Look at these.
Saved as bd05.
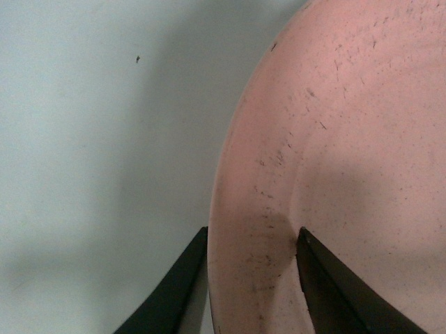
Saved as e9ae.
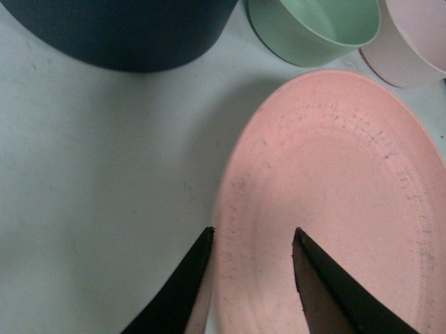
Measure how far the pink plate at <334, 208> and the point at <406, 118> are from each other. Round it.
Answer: 4 inches
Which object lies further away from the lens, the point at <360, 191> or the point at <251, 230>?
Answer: The point at <360, 191>
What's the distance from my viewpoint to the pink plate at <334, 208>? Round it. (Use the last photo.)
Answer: 8 inches
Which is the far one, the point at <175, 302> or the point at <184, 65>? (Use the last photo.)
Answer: The point at <184, 65>
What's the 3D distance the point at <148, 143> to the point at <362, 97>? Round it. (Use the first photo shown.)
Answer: 3 inches
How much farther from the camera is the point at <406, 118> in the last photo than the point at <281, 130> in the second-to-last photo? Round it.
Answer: 5 inches
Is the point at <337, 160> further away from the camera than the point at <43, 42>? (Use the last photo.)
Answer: Yes
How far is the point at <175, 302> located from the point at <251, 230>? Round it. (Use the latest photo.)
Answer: 4 inches
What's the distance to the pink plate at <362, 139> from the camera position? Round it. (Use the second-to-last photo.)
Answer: 4 inches
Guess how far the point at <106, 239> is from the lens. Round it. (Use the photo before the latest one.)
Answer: 4 inches
